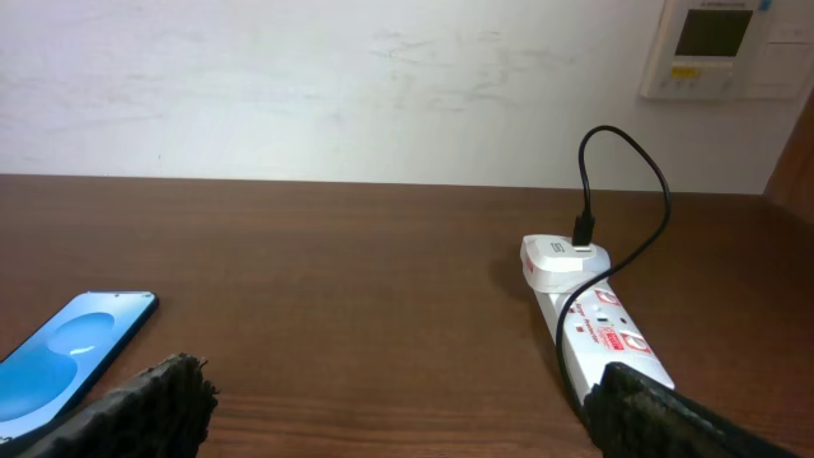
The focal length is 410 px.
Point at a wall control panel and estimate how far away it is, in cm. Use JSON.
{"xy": [712, 45], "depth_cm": 52.3}
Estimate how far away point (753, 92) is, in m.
0.56
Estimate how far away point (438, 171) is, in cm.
62.4
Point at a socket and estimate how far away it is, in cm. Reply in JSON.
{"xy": [613, 326], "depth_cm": 32.4}
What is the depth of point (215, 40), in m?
0.54
